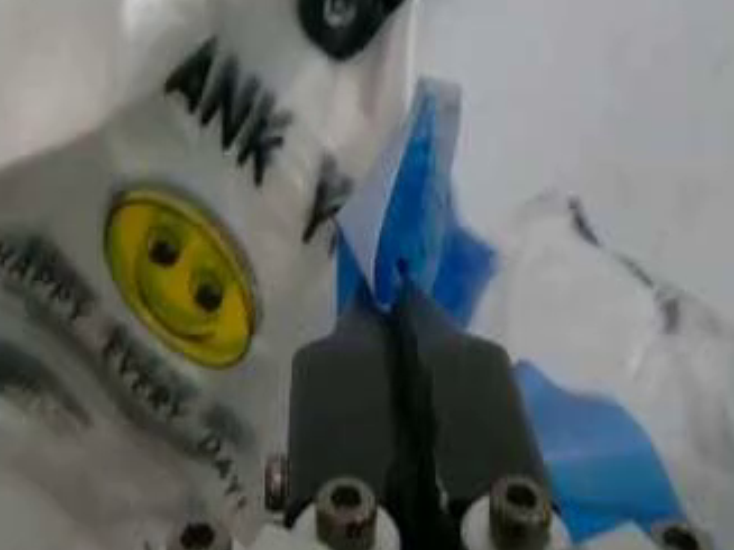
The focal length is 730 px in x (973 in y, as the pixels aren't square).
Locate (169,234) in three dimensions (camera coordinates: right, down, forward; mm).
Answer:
(-119, -18, 437)

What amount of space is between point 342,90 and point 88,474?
0.814 ft

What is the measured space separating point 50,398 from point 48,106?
136mm

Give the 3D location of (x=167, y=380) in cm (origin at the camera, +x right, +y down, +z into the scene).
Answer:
(-12.5, 5.0, 45.2)

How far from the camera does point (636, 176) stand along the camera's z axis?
578mm

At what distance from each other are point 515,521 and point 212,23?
347mm

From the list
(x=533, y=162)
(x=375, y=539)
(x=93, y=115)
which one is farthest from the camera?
(x=533, y=162)

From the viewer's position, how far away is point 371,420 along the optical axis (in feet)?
0.35

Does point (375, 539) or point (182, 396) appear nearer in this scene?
point (375, 539)

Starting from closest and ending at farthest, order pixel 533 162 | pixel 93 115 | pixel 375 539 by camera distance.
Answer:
pixel 375 539, pixel 93 115, pixel 533 162

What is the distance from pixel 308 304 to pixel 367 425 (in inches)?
13.90

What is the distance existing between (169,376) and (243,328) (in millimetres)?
52

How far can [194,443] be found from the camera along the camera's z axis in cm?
46.6

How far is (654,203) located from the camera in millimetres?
594

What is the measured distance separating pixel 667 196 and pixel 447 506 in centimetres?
55.6

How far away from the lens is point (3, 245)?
40.8 cm

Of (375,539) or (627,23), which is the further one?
(627,23)

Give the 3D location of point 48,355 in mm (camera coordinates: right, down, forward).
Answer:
(-195, 37, 435)

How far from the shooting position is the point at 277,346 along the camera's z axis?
46.1cm

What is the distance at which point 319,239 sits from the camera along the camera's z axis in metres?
0.45

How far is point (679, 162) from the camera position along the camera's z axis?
0.59 m

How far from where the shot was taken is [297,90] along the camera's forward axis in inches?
17.65

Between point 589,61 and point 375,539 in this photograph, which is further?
point 589,61
